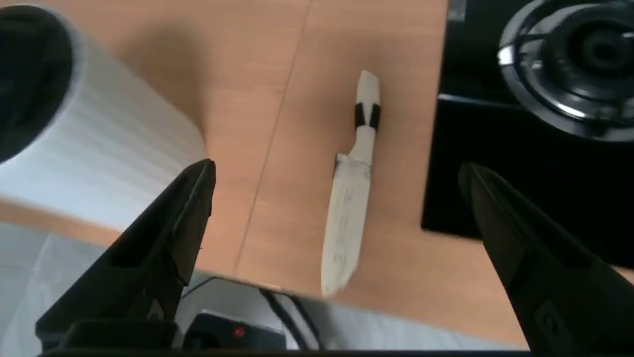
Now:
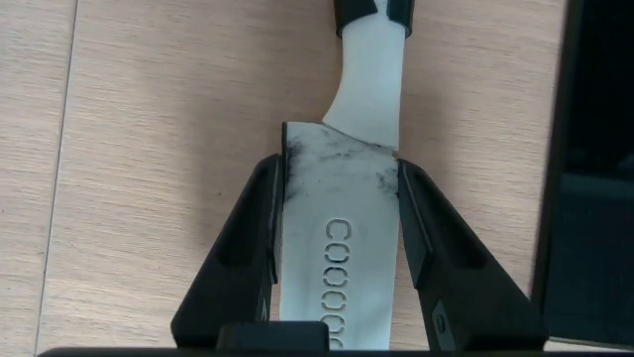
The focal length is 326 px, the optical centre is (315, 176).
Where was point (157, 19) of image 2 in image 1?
[301, 124]
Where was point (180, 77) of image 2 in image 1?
[306, 143]
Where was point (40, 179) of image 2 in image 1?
[255, 173]
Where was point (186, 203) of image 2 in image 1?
[303, 186]
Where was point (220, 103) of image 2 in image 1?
[319, 152]
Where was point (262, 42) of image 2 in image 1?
[336, 133]
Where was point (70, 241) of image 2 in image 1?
[261, 195]
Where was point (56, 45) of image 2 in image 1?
[268, 131]
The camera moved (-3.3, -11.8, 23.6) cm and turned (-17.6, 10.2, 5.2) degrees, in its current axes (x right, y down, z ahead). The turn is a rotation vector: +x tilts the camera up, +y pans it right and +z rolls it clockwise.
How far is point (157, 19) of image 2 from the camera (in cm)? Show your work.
In image 1: (301, 124)
Lens distortion: small
With the camera's turn undone = (301, 124) rotated by (17.6, -10.2, -5.2) degrees = (226, 14)
Disparity in x = 226 - 157 = 69 px
Pixels from centre = 226 - 315 = -89 px
Depth = (focal length × move right - pixels from centre × move ahead) / disparity = (326 × (-3.3) - (-89) × 23.6) / 69 = (-1075.8 - (-2100.4)) / 69 = 1024.6 / 69 = 14.8 cm
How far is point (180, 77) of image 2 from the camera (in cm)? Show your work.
In image 1: (306, 143)
Lens distortion: small
With the camera's turn undone = (306, 143) rotated by (17.6, -10.2, -5.2) degrees = (235, 37)
Disparity in x = 235 - 180 = 55 px
Pixels from centre = 235 - 315 = -80 px
Depth = (focal length × move right - pixels from centre × move ahead) / disparity = (326 × (-3.3) - (-80) × 23.6) / 55 = (-1075.8 - (-1888)) / 55 = 812.2 / 55 = 14.8 cm
